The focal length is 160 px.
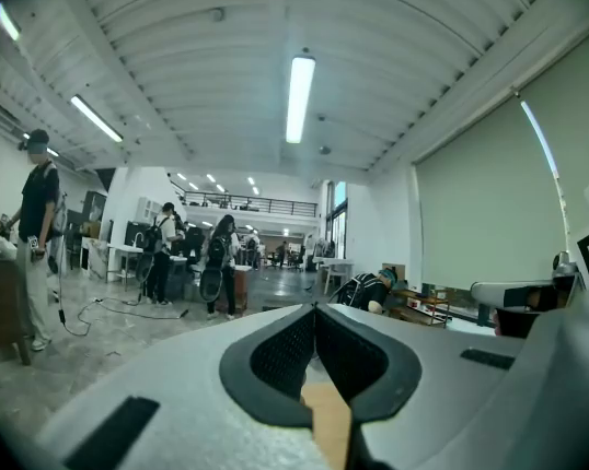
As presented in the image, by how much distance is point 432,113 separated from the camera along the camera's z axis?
4.190 ft

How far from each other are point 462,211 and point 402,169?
43.53 inches

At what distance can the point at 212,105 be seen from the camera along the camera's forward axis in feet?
5.609

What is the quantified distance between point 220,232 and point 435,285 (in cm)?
294.6

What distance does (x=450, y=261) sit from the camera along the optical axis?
4.804 ft

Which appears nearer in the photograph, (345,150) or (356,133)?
(356,133)

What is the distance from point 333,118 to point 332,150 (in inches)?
29.31

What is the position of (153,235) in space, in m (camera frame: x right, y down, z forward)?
(-2.039, 0.039, 2.052)

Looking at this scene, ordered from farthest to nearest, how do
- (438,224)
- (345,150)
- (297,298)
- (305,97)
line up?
(297,298)
(345,150)
(438,224)
(305,97)

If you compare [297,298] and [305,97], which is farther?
[297,298]

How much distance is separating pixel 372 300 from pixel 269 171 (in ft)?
8.910

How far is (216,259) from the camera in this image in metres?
2.155

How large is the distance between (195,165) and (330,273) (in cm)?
343.8

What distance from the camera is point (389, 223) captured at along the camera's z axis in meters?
2.446

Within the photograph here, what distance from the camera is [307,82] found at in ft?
3.553

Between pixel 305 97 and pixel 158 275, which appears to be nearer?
pixel 305 97

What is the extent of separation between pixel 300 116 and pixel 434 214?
2.056m

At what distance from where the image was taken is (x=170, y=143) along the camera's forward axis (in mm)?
2375

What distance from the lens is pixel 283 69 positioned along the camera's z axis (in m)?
1.214

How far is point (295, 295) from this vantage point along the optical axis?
10.044 ft

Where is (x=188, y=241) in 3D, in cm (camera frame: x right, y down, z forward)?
(-230.5, 15.6, 335.3)

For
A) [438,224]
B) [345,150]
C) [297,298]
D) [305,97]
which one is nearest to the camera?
[305,97]

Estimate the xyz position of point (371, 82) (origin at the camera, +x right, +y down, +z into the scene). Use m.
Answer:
(0.774, -1.583, 1.208)
